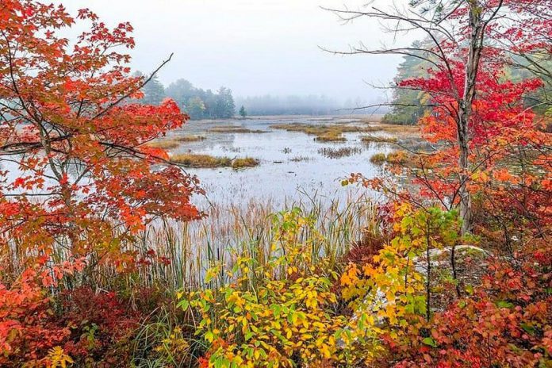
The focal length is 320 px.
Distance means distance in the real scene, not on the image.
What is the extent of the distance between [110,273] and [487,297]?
16.1ft

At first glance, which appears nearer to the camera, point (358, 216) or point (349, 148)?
point (358, 216)

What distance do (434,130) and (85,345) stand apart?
821cm

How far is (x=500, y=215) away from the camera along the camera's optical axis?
3.99 metres

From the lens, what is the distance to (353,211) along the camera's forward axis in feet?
21.3

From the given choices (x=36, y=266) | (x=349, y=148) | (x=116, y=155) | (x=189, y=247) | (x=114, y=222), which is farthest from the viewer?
(x=349, y=148)

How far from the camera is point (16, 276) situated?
4.66 meters

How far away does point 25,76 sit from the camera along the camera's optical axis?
127 inches

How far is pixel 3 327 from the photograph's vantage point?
8.40 ft

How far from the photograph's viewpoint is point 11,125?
3.97m

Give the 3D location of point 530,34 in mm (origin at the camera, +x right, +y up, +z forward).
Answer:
(4191, 2457, 5270)

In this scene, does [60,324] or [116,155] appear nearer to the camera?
[60,324]

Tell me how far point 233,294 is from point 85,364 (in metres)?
2.32

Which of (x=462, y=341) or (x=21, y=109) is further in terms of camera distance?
(x=21, y=109)

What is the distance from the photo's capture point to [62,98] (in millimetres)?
3131

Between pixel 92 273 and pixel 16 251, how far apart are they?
1570 millimetres

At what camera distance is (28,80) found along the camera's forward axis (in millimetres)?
3209

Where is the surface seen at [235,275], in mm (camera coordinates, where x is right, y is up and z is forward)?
(-666, -1493, 5227)

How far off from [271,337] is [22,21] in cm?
395

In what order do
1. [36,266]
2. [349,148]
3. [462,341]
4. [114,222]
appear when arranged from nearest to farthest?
[462,341]
[36,266]
[114,222]
[349,148]

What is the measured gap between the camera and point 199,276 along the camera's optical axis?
4.93m

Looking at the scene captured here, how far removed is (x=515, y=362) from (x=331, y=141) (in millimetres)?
26696

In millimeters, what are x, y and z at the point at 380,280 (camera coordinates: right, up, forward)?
(741, -684, 2277)
